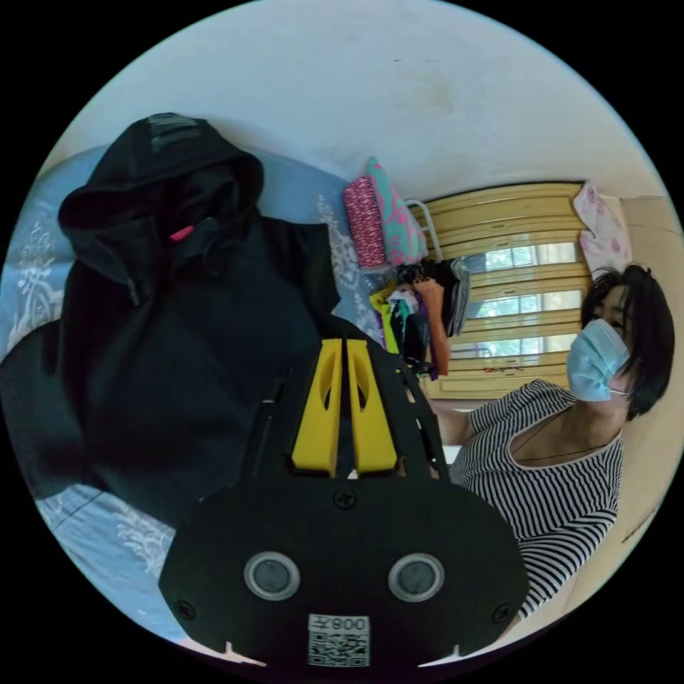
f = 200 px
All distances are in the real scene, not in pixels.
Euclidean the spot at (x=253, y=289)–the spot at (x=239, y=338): 9.8 centimeters
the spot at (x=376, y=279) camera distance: 86.1 centimeters
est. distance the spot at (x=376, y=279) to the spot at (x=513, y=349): 151.6 centimeters
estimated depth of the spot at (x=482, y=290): 137.1 centimeters
